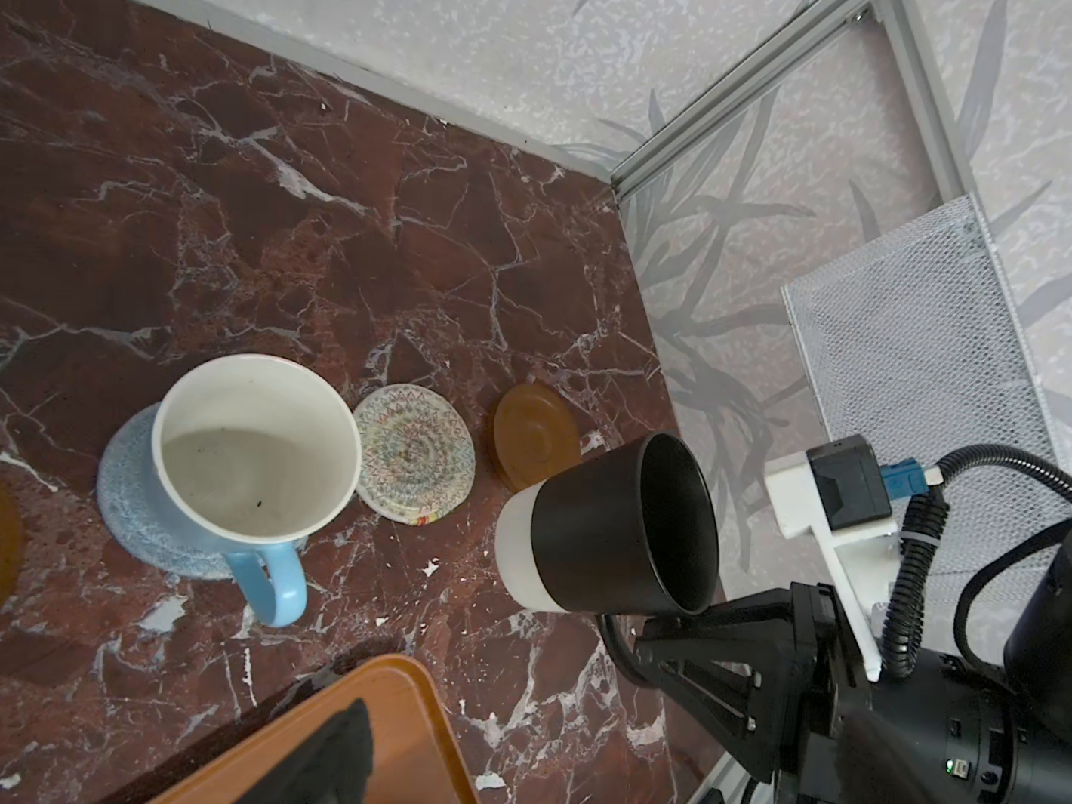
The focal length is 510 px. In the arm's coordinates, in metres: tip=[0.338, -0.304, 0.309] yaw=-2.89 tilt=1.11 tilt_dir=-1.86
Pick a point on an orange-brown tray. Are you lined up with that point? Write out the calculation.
Orange-brown tray: pixel (421, 802)
Spot straight below the gripper: (208, 708)
Offset right in the picture ≈ 0.135 m
Offset up in the picture ≈ -0.057 m
Picture right, in the arm's axes = (cos(yaw), sin(yaw)) = (cos(-2.89), sin(-2.89)) = (-0.969, -0.249)
Picture up, in the arm's axes = (-sin(yaw), cos(yaw)) = (0.249, -0.969)
Move = offset right * picture right + offset up * picture up = 0.135 * (-0.969, -0.249) + (-0.057) * (0.249, -0.969) = (-0.145, 0.022) m
Target = tip + move = (0.338, -0.304) + (-0.145, 0.022) = (0.193, -0.282) m
Length of the move = sqrt((-0.145)^2 + 0.022^2) = 0.147 m
Lined up (within 0.02 m)? 0.147 >= 0.02, so no
